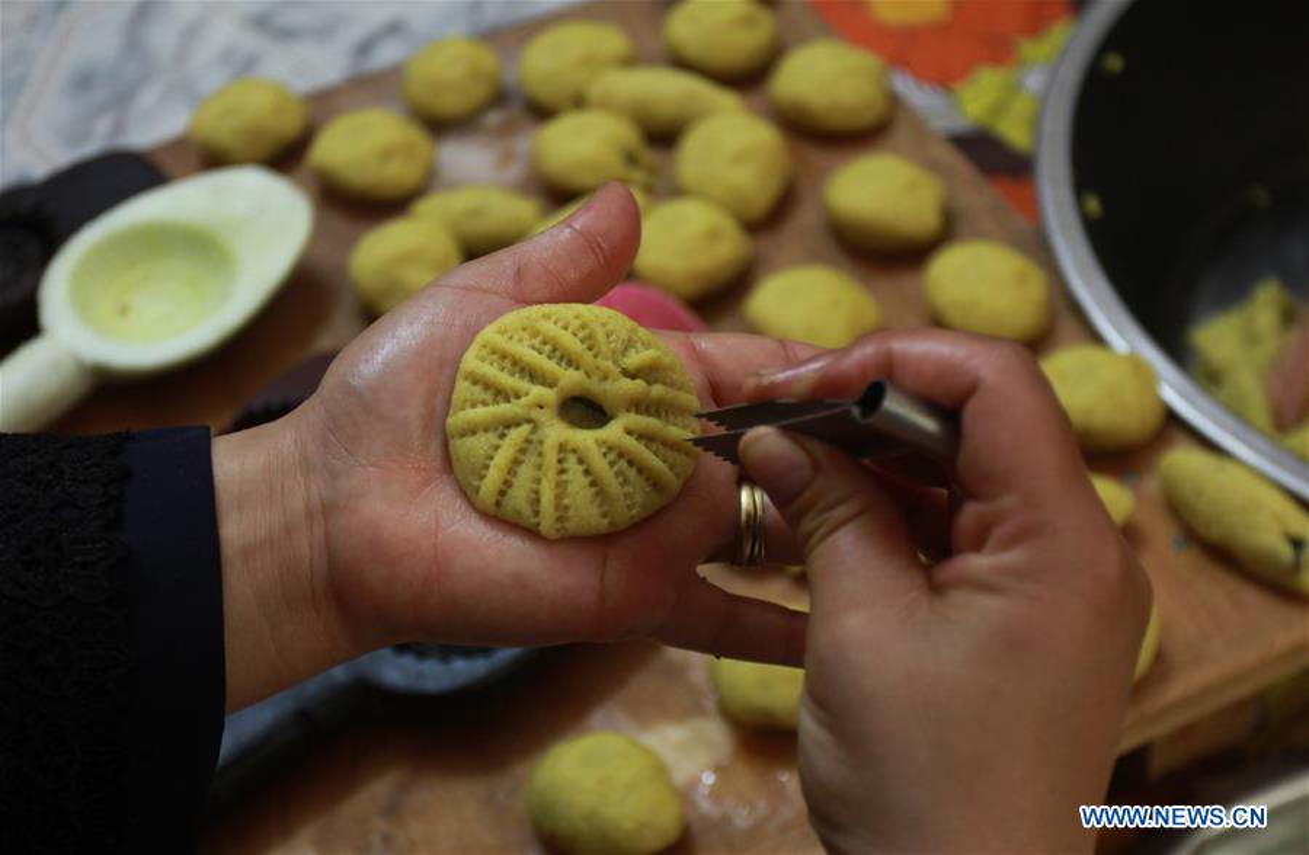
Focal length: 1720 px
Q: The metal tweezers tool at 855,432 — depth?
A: 15.2 inches.
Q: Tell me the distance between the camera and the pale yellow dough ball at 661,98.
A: 27.1 inches.
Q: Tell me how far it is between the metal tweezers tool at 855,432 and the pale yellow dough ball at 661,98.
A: 13.1 inches.
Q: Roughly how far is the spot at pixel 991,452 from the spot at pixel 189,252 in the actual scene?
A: 14.5 inches.
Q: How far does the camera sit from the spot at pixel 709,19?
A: 27.9 inches.
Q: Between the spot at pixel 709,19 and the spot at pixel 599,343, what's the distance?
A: 11.2 inches.
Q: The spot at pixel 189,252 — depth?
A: 25.2 inches.
